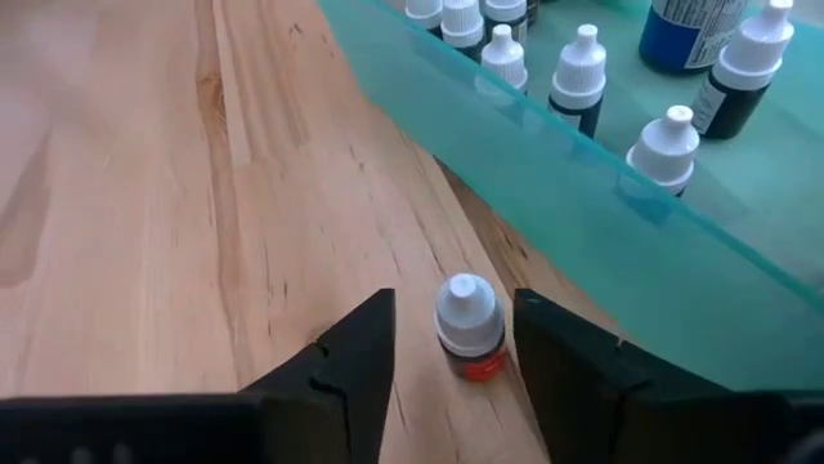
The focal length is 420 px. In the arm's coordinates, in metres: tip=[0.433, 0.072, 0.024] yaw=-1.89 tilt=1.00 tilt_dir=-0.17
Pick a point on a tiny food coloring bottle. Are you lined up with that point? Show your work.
Tiny food coloring bottle: pixel (466, 328)
Where the gripper would land if lowered vertically: (460, 305)
Gap right in the image ≈ 0.002 m
Gap up in the image ≈ -0.010 m
Image right, in the arm's axes = (cos(yaw), sin(yaw)) = (cos(-1.89), sin(-1.89)) = (-0.314, -0.949)
Image up, in the arm's axes = (-sin(yaw), cos(yaw)) = (0.949, -0.314)
Move = gap right × image right + gap up × image up = 0.002 × (-0.314, -0.949) + (-0.010) × (0.949, -0.314) = (-0.010, 0.001) m
Target = tip + move = (0.433, 0.072) + (-0.010, 0.001) = (0.423, 0.073) m
Distance to move = √((-0.010)² + 0.001²) = 0.010 m
Lined up (within 0.02 m)? 0.010 < 0.02, so yes
